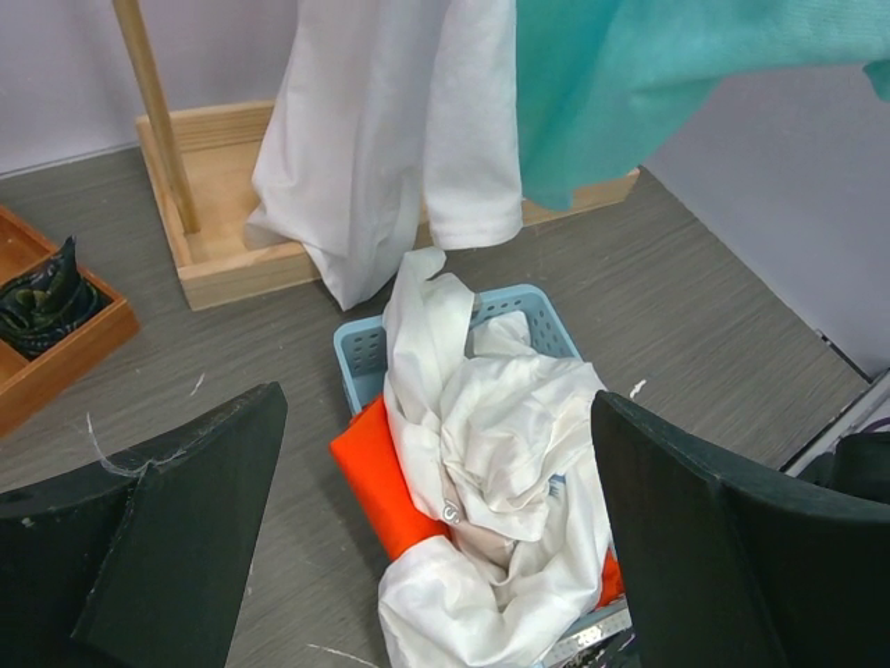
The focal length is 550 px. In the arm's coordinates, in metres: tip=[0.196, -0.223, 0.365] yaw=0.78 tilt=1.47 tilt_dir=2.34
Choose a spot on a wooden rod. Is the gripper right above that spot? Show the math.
Wooden rod: at (141, 41)
Where the gripper would land: (362, 594)
Gap right in the picture ≈ -0.206 m
Gap up in the picture ≈ 0.329 m
Picture right, in the arm's axes = (cos(yaw), sin(yaw)) = (cos(0.78), sin(0.78)) = (0.711, 0.703)
Picture up, in the arm's axes = (-sin(yaw), cos(yaw)) = (-0.703, 0.711)
Move = gap right * picture right + gap up * picture up = -0.206 * (0.711, 0.703) + 0.329 * (-0.703, 0.711) = (-0.378, 0.089) m
Goal = tip + move = (0.196, -0.223) + (-0.378, 0.089) = (-0.182, -0.134) m
Length of the move = sqrt((-0.378)^2 + 0.089^2) = 0.388 m
Lined up (within 0.02 m)? 0.388 >= 0.02, so no
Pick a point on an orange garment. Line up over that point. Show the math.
Orange garment: at (366, 455)
Where the gripper would land: (362, 594)
Gap right in the picture ≈ -0.011 m
Gap up in the picture ≈ 0.074 m
Picture right, in the arm's axes = (cos(yaw), sin(yaw)) = (cos(0.78), sin(0.78)) = (0.711, 0.703)
Picture up, in the arm's axes = (-sin(yaw), cos(yaw)) = (-0.703, 0.711)
Move = gap right * picture right + gap up * picture up = -0.011 * (0.711, 0.703) + 0.074 * (-0.703, 0.711) = (-0.060, 0.045) m
Goal = tip + move = (0.196, -0.223) + (-0.060, 0.045) = (0.136, -0.178) m
Length of the move = sqrt((-0.060)^2 + 0.045^2) = 0.075 m
Already lined up (within 0.02 m)? 0.075 >= 0.02, so no
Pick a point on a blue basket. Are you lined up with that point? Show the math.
Blue basket: at (359, 341)
Where the gripper would land: (362, 594)
Gap right in the picture ≈ -0.024 m
Gap up in the picture ≈ 0.193 m
Picture right, in the arm's axes = (cos(yaw), sin(yaw)) = (cos(0.78), sin(0.78)) = (0.711, 0.703)
Picture up, in the arm's axes = (-sin(yaw), cos(yaw)) = (-0.703, 0.711)
Move = gap right * picture right + gap up * picture up = -0.024 * (0.711, 0.703) + 0.193 * (-0.703, 0.711) = (-0.153, 0.120) m
Goal = tip + move = (0.196, -0.223) + (-0.153, 0.120) = (0.043, -0.103) m
Length of the move = sqrt((-0.153)^2 + 0.120^2) = 0.194 m
Lined up (within 0.02 m)? 0.194 >= 0.02, so no
